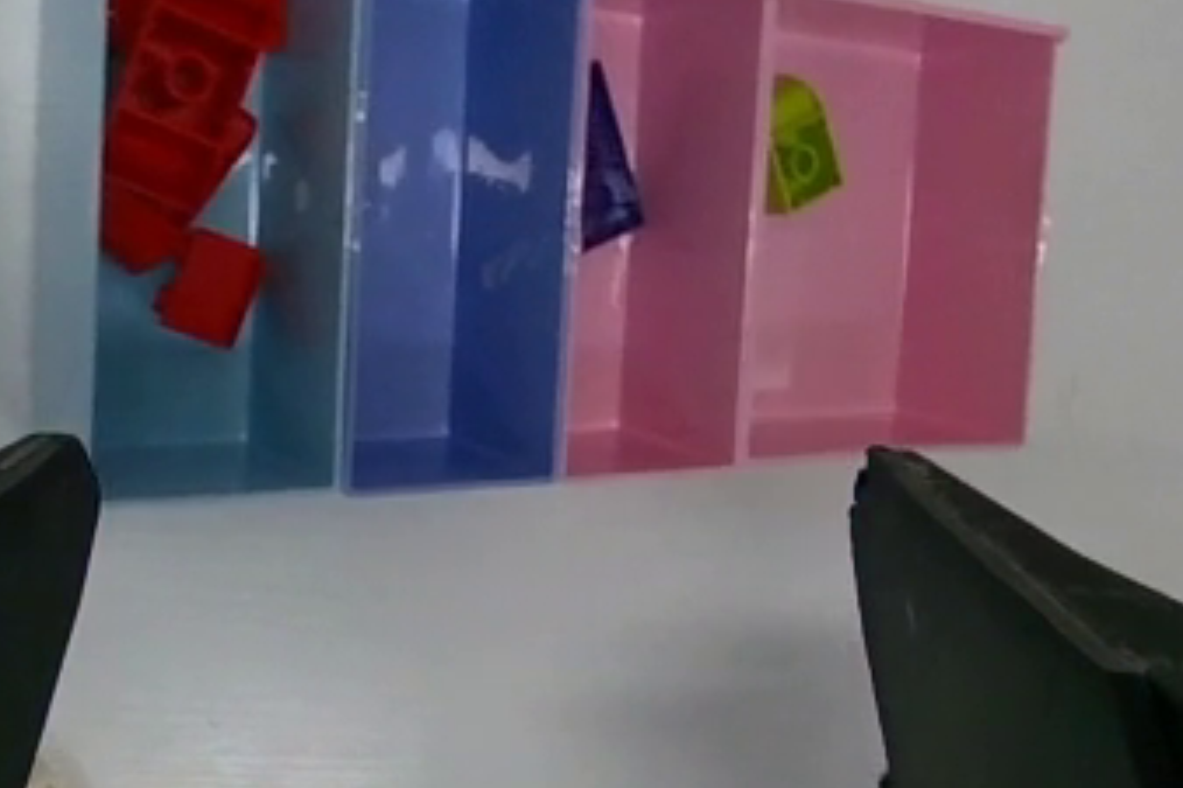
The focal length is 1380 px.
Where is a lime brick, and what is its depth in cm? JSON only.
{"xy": [803, 138], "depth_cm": 53.8}
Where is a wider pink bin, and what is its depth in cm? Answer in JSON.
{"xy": [964, 253], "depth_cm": 57.2}
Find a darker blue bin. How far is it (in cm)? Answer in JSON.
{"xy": [470, 341], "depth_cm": 47.9}
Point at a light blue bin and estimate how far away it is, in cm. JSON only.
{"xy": [194, 415], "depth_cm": 44.2}
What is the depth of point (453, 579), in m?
0.503
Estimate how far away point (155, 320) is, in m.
0.432
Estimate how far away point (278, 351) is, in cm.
43.1
